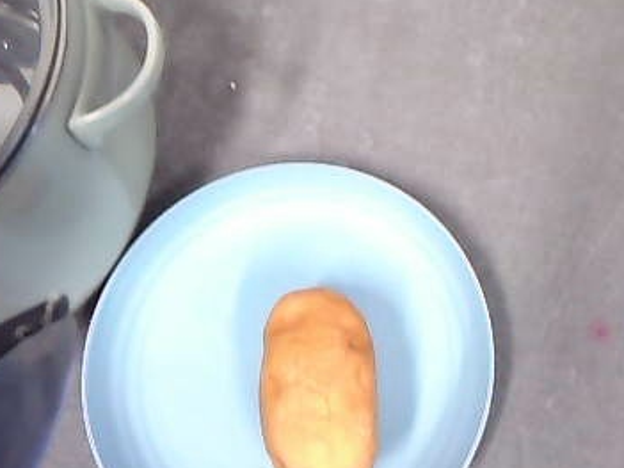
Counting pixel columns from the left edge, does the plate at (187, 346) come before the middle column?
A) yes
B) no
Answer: A) yes
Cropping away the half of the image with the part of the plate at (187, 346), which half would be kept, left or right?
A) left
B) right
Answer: B) right
